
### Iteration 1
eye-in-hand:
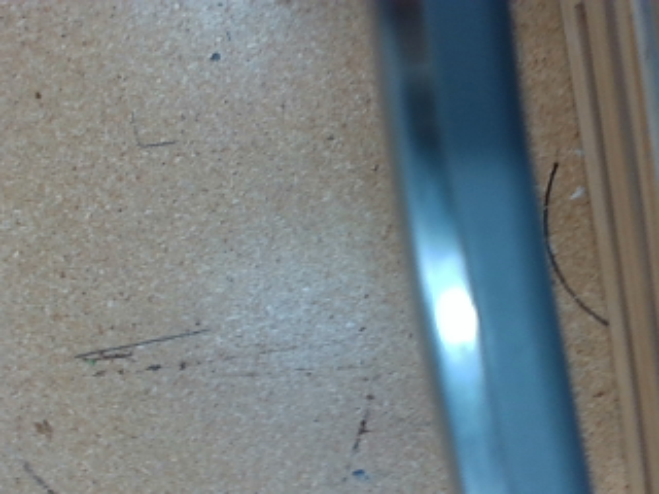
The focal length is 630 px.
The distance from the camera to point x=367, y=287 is 0.280 metres.
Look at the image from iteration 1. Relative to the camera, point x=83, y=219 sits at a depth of 0.277 metres.
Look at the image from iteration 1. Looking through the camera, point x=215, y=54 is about 0.271 metres away.

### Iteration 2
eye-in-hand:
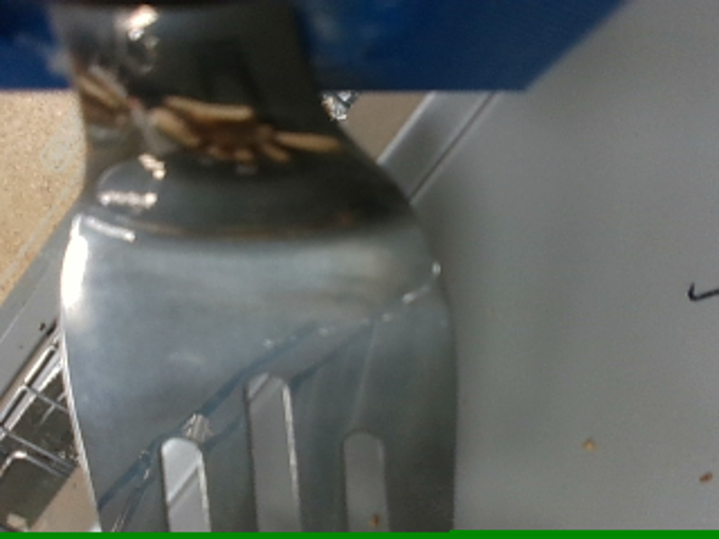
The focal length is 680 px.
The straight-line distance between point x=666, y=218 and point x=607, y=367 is 0.032 metres.

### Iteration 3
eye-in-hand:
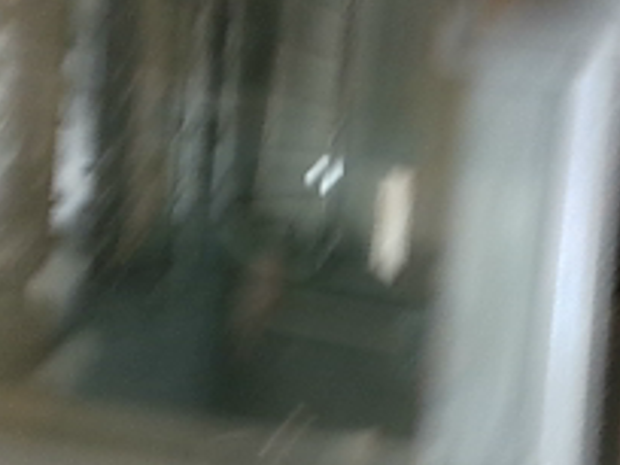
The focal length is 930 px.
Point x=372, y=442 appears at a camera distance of 0.163 metres.
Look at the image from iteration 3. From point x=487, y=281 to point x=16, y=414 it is 0.089 metres.
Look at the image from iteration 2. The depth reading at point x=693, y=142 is 0.134 metres.
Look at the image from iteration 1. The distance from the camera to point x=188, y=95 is 0.273 metres.
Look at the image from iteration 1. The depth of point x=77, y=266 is 0.279 metres.
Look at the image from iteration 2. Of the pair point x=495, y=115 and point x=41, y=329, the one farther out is point x=41, y=329.
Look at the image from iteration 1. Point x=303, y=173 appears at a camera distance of 0.276 metres.
